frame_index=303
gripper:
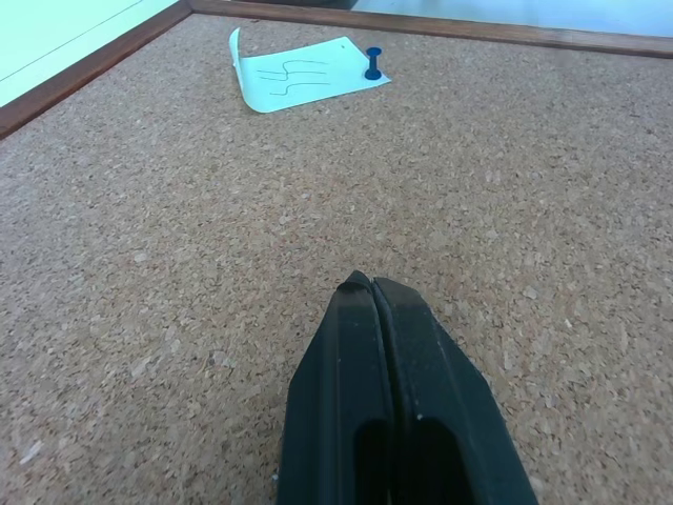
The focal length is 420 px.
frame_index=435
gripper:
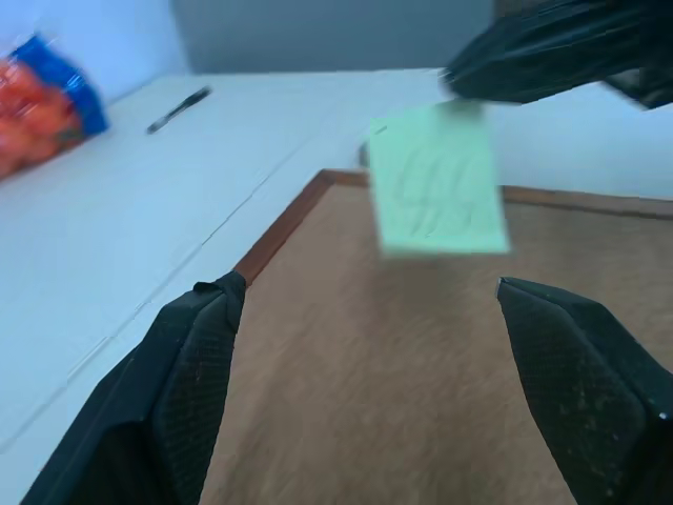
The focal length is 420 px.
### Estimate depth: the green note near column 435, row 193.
Maybe 17.5 centimetres.

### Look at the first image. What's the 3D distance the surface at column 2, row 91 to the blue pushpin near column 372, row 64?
Somewhere around 19.6 centimetres.

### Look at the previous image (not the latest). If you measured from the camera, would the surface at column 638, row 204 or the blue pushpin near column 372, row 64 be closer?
The surface at column 638, row 204 is nearer the lens.

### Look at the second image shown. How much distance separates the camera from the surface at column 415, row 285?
Approximately 22.9 centimetres.

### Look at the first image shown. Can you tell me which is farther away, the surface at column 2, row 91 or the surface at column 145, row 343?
The surface at column 2, row 91 sits farther back.

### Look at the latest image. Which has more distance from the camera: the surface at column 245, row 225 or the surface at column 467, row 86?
The more distant is the surface at column 245, row 225.

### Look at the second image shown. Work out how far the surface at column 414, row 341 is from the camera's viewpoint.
Depth: 20.0 centimetres.

